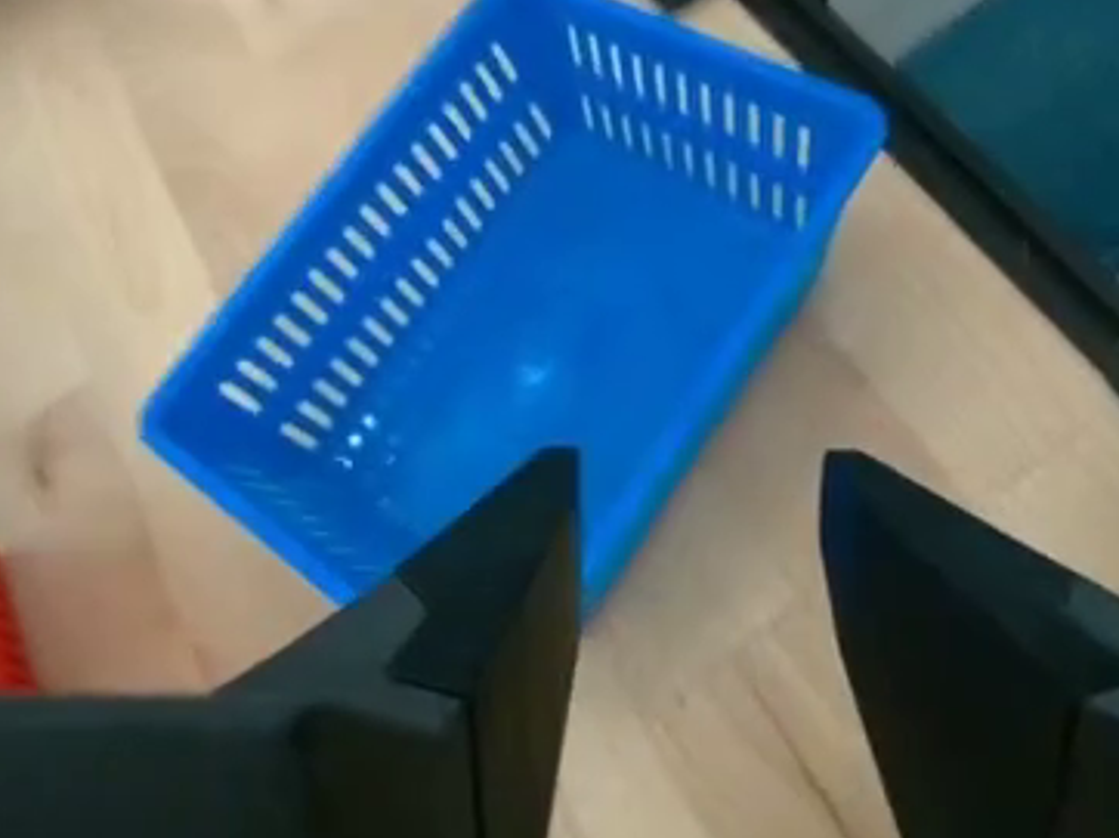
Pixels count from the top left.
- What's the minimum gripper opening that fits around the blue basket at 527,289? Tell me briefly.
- Looks like 149 millimetres.
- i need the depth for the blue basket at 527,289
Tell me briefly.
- Maybe 284 millimetres.
